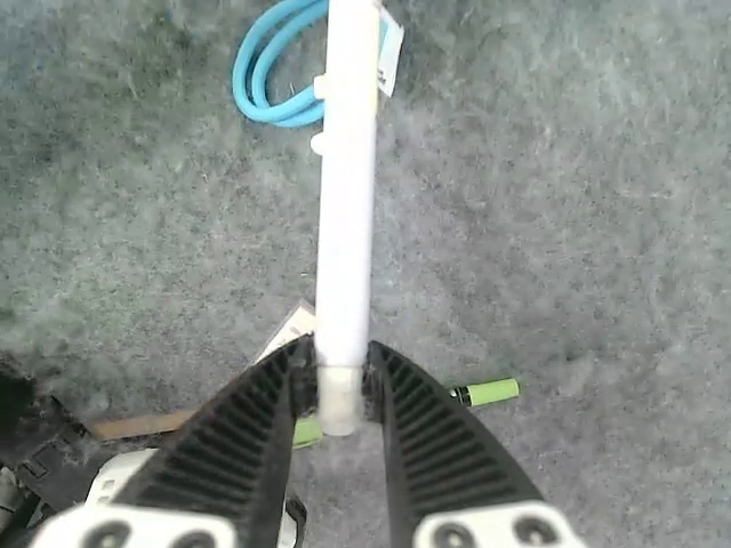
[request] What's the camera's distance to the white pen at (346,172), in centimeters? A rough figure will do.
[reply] 12 cm
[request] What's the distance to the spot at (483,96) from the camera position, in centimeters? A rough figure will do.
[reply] 24 cm
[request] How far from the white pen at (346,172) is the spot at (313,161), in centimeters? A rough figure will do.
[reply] 12 cm
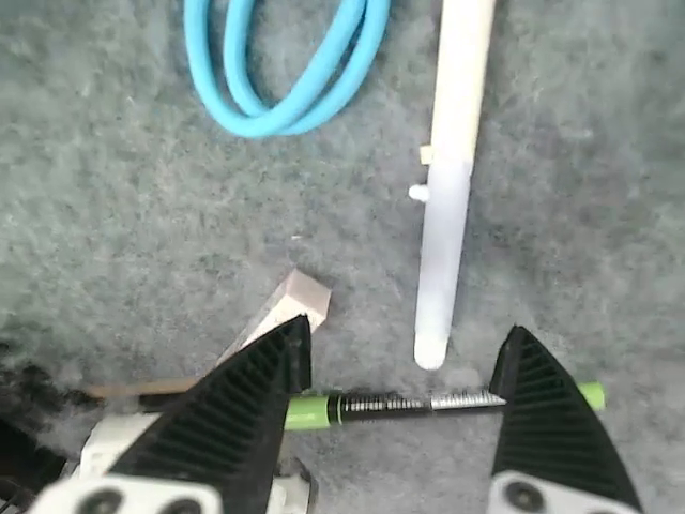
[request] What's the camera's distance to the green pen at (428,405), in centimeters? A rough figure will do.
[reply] 18 cm
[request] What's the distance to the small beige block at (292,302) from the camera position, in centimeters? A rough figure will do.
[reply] 15 cm
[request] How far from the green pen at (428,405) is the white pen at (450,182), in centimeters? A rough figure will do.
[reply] 9 cm
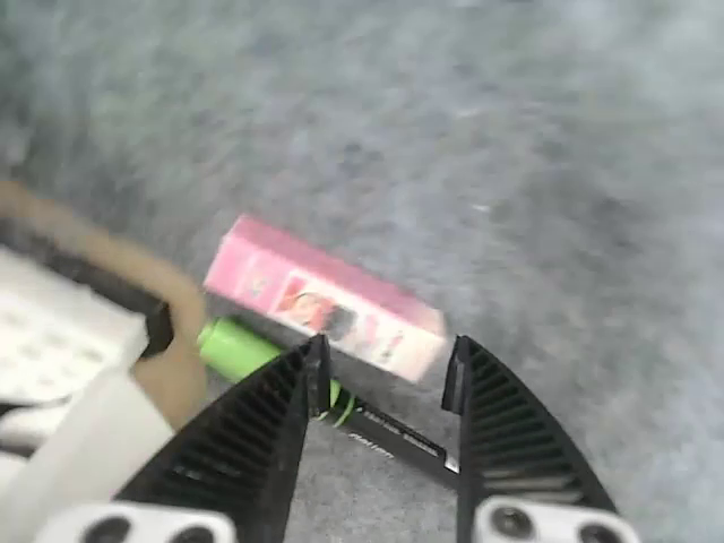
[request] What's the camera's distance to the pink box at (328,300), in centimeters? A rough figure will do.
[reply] 13 cm
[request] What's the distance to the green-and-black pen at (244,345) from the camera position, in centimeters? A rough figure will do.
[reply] 15 cm
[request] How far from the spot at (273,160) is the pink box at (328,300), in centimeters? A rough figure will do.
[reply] 4 cm
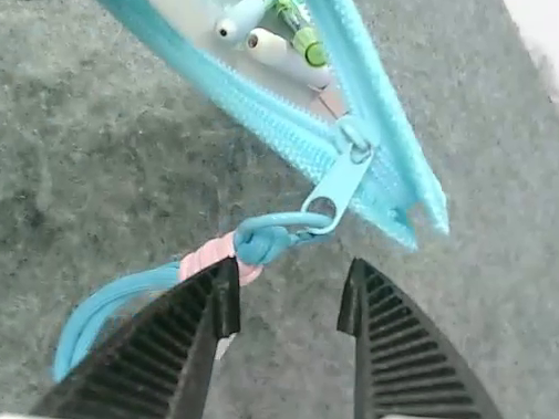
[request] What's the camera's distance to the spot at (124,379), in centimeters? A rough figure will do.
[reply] 9 cm
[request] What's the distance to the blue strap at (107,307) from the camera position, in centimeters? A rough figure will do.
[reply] 20 cm
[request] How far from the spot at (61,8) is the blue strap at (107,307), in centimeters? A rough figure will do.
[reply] 14 cm
